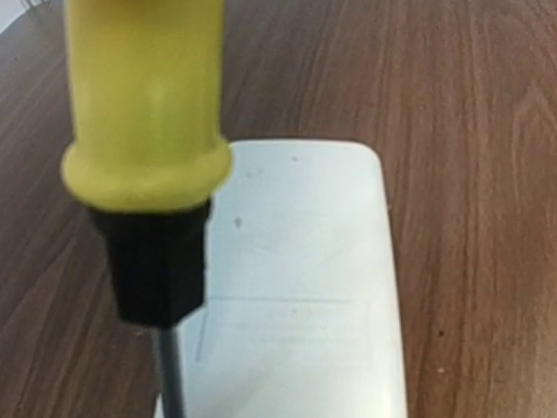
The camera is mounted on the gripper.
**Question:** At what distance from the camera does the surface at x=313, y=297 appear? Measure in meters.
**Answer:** 0.114

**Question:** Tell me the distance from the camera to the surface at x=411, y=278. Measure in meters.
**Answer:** 0.133

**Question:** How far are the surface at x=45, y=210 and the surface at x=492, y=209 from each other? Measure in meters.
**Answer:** 0.195

